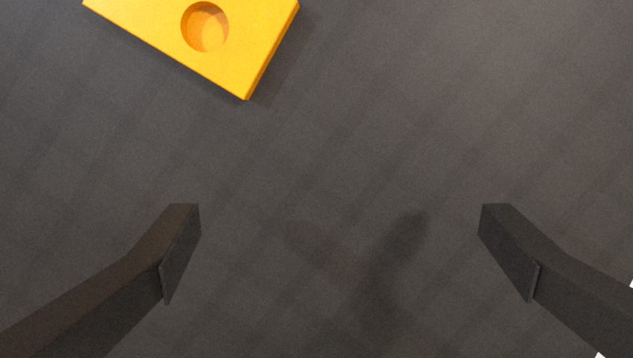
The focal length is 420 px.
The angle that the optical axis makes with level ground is 78°.
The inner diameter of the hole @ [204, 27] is 0.018 m.
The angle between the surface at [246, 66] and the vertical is 90°.
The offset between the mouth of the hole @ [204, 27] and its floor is 0.007 m.
